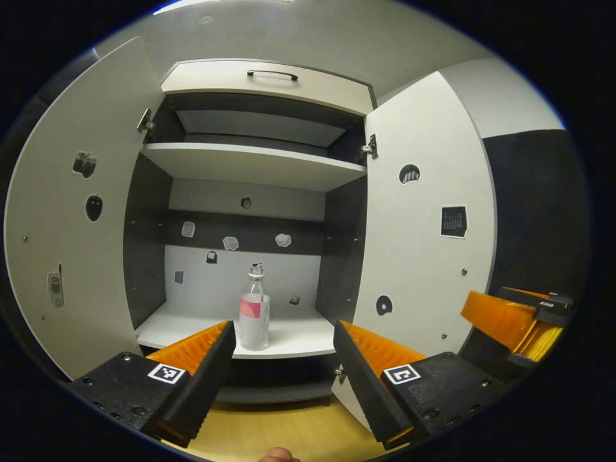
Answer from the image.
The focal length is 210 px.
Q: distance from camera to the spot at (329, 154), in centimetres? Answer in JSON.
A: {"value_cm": 61.1}
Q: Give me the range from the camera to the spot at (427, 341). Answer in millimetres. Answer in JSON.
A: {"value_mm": 189}
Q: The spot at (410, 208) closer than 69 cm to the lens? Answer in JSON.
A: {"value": true}
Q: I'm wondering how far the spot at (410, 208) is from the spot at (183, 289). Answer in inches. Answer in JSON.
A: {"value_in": 24.1}
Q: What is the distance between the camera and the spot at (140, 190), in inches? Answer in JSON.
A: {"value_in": 12.4}
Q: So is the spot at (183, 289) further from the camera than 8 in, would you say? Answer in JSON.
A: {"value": true}
